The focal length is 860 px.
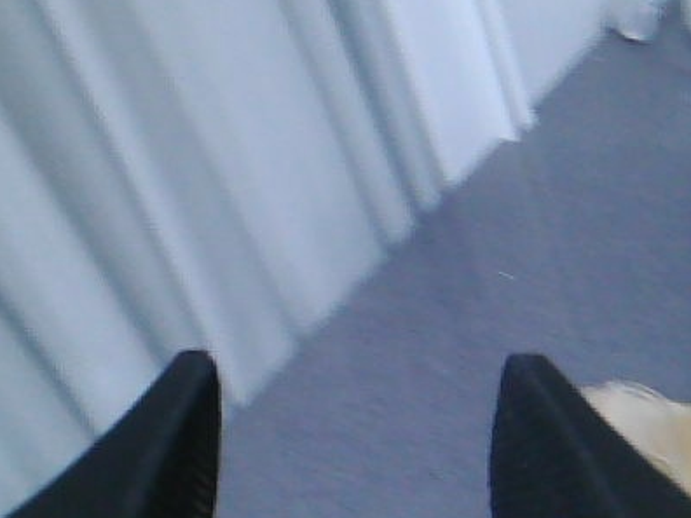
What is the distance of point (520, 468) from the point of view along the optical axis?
0.11 metres

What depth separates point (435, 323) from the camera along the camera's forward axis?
2.617 ft

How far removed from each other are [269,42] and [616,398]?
1.426ft

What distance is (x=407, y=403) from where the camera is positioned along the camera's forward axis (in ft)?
2.34

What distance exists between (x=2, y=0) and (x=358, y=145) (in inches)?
15.56

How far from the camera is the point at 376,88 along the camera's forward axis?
0.92 m

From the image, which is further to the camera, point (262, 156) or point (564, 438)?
point (262, 156)

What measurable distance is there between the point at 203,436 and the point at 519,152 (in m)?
0.97

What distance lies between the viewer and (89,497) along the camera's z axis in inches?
3.19

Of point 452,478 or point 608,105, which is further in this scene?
point 608,105

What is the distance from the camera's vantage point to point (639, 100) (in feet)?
3.47

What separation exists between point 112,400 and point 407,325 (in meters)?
0.27

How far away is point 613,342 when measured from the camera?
0.70 metres

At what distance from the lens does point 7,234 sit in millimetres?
643

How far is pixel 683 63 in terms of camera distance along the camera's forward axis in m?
1.11

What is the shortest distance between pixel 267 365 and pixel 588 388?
0.995 ft

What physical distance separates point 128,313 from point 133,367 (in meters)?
0.04

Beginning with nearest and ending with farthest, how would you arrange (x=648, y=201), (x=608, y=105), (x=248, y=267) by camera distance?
(x=248, y=267) → (x=648, y=201) → (x=608, y=105)

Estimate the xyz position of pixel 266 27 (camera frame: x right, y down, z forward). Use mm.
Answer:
(-74, -216, 788)

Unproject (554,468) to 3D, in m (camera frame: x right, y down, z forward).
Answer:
(0.023, 0.023, 0.097)

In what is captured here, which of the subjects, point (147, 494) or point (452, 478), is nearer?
point (147, 494)

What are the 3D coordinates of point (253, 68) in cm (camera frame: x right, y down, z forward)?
(-8.5, -17.6, 78.7)

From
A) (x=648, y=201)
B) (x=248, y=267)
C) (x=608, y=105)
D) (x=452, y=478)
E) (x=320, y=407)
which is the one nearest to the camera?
(x=452, y=478)
